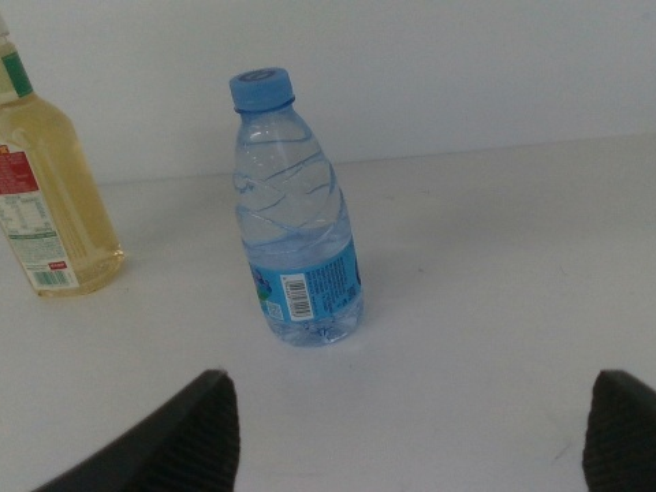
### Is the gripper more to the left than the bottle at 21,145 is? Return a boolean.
False

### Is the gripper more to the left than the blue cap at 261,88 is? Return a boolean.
False

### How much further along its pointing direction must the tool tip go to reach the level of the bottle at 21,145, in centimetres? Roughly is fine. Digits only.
31

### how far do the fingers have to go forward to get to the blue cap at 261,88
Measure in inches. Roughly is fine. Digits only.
9

